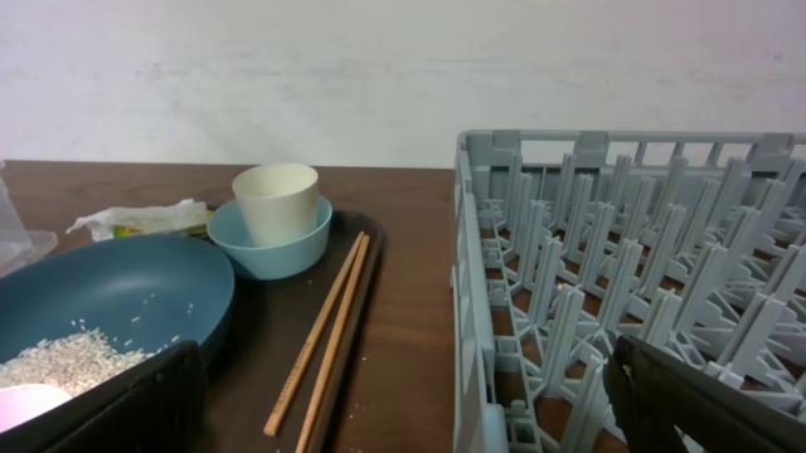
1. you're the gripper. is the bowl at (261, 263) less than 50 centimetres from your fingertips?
Yep.
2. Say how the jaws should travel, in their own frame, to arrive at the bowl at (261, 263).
12.5 centimetres left, 11.1 centimetres down, 24.4 centimetres forward.
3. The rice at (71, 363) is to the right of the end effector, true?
Nope.
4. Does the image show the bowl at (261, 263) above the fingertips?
Yep.
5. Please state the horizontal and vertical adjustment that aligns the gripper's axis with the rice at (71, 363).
24.2 centimetres left, 14.5 centimetres down.
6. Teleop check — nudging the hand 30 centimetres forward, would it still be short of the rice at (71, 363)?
Nope.
